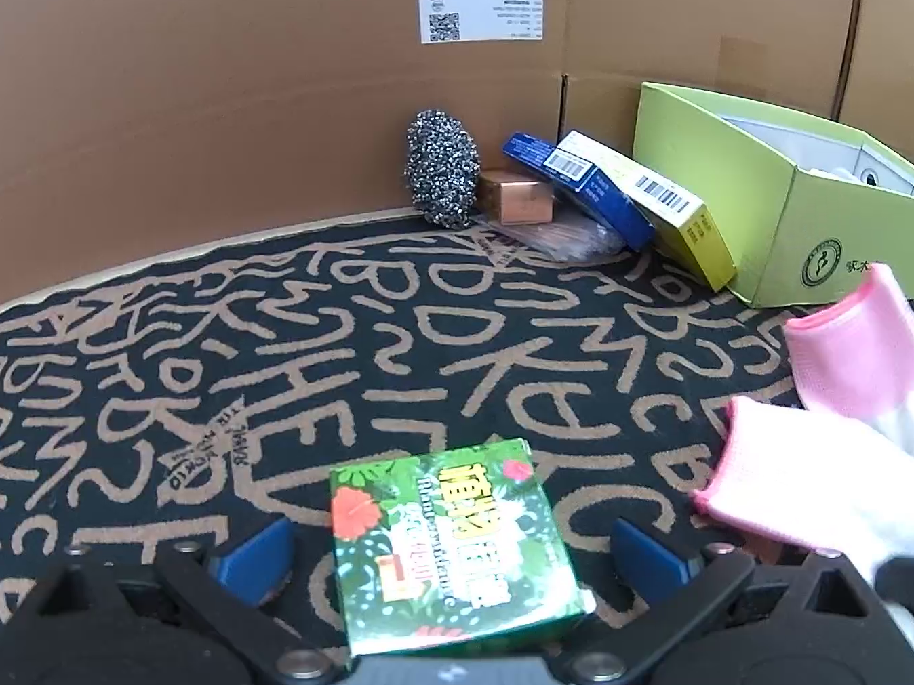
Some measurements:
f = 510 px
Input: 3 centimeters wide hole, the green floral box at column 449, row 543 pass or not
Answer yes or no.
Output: no
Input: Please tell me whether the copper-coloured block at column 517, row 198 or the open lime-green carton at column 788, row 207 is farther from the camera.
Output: the copper-coloured block
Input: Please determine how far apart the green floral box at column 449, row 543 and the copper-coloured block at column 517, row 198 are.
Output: 20.9 centimeters
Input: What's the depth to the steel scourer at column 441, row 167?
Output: 27.8 centimeters
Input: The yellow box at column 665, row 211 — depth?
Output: 21.7 centimeters
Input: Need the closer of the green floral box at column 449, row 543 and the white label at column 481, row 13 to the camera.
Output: the green floral box
